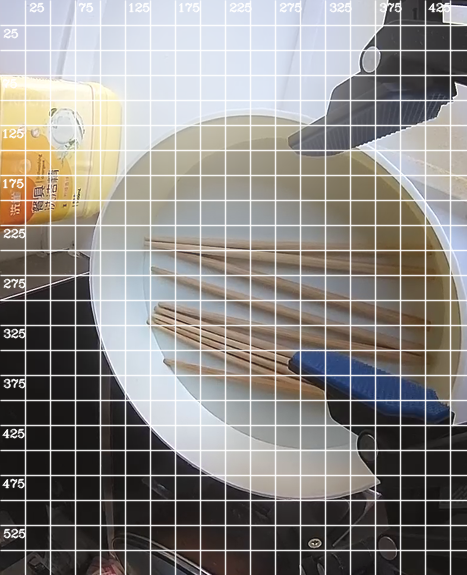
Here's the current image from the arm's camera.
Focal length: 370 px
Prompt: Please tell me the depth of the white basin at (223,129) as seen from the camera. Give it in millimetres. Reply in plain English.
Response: It's 223 mm away.

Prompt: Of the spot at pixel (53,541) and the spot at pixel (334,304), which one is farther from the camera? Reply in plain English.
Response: Farther: the spot at pixel (53,541)

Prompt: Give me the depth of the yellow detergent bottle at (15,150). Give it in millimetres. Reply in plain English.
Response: Somewhere near 239 mm.

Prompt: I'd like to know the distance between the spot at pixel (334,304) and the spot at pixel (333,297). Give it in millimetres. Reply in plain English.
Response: The distance is about 6 mm.

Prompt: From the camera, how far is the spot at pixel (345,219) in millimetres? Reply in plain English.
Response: Depth: 235 mm.

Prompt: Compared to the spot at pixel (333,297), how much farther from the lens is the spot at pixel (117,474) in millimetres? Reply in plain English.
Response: It's 306 mm farther away.

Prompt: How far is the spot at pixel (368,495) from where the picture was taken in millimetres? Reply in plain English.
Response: Close to 312 mm.

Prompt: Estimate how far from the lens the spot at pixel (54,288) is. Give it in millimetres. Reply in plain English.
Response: That's 347 mm.

